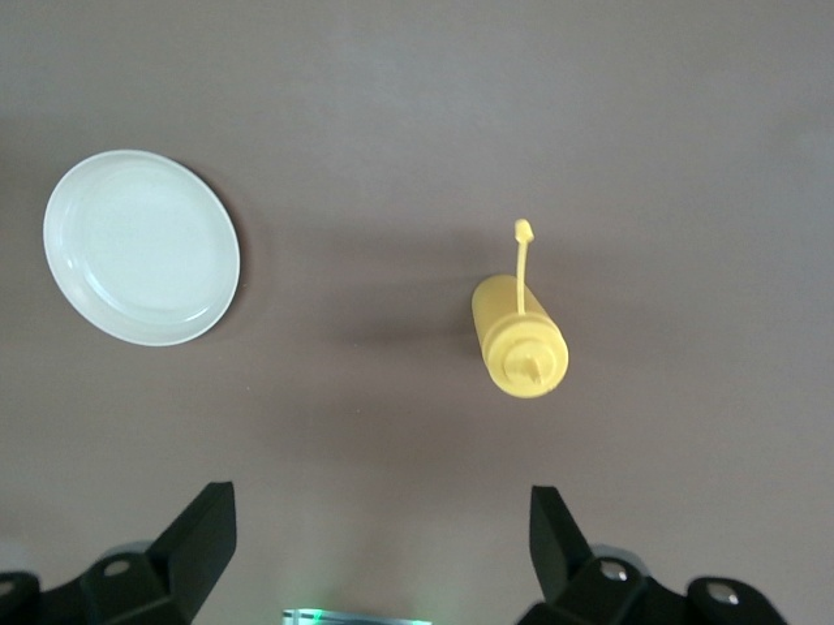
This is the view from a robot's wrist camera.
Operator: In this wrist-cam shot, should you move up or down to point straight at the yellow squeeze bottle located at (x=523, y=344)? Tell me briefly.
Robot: Up, as the camera sees it.
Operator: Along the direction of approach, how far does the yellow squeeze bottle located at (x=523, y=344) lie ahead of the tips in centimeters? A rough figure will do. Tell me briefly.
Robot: Roughly 21cm ahead of the tips.
